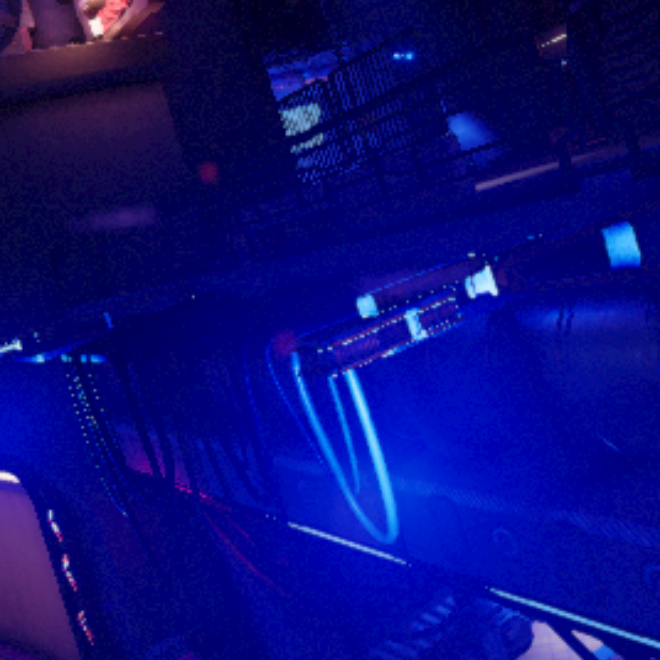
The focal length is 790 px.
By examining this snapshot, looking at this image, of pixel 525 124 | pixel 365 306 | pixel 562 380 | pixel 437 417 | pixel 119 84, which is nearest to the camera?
pixel 365 306

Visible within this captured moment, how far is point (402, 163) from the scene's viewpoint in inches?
523

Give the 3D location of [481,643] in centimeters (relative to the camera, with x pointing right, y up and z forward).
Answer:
(337, -713, 1980)

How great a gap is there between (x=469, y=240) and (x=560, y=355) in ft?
3.99

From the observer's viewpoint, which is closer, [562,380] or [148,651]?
[562,380]

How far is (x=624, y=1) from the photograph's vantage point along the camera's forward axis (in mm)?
15744

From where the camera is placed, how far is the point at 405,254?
7355 millimetres

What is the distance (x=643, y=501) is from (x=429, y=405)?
2.20 meters

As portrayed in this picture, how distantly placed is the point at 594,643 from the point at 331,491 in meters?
16.2

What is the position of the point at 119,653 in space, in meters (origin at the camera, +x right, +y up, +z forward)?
(-5.17, -7.64, 19.44)

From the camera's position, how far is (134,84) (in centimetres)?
1812

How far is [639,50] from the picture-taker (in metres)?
15.9

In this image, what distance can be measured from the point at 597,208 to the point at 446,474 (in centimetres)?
381

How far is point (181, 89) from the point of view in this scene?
22108mm

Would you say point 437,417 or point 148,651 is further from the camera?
point 148,651

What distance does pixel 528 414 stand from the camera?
280 inches

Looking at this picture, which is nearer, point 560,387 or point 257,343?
point 257,343

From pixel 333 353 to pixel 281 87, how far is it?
145 ft

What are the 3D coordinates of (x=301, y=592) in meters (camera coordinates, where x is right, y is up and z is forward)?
(-0.72, -5.45, 17.57)

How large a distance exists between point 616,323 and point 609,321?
7 centimetres

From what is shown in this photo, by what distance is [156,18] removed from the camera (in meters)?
21.7

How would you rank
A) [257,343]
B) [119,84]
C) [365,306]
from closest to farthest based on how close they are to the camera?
[365,306] → [257,343] → [119,84]

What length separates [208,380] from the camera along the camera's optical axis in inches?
488
